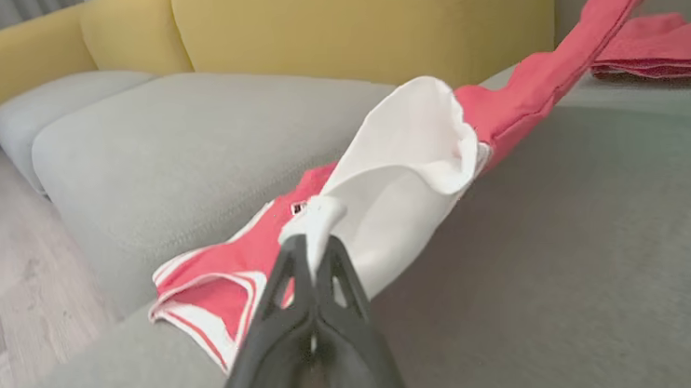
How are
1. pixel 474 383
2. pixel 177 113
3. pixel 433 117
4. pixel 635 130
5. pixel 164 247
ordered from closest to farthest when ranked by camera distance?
pixel 433 117
pixel 474 383
pixel 635 130
pixel 164 247
pixel 177 113

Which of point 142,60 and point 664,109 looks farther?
point 142,60

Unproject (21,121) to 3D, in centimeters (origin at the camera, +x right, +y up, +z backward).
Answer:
(-117.0, 26.6, -155.4)

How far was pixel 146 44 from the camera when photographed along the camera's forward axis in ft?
5.613

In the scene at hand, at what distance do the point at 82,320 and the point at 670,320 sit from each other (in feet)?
3.572

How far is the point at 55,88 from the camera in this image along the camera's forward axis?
74.46 inches

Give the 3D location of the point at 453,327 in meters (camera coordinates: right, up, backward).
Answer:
(0.059, -0.074, -0.253)

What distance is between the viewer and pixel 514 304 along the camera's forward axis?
0.258 meters

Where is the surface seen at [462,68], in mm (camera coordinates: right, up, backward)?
(198, 215, -803)

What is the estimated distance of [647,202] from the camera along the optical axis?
1.021 feet

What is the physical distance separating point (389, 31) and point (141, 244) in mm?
582

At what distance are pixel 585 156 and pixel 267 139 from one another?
42.8cm

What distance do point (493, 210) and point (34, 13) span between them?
3.497 metres

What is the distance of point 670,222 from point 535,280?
0.321ft

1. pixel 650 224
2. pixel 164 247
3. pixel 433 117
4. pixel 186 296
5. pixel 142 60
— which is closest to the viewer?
pixel 433 117

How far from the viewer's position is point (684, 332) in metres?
0.225

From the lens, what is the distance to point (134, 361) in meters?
0.299

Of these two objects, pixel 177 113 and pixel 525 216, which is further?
pixel 177 113

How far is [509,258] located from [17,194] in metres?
2.264

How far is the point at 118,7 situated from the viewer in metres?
1.773

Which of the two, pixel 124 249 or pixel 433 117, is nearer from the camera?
pixel 433 117

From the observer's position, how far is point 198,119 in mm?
812

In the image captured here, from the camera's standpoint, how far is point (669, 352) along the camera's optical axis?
218 mm
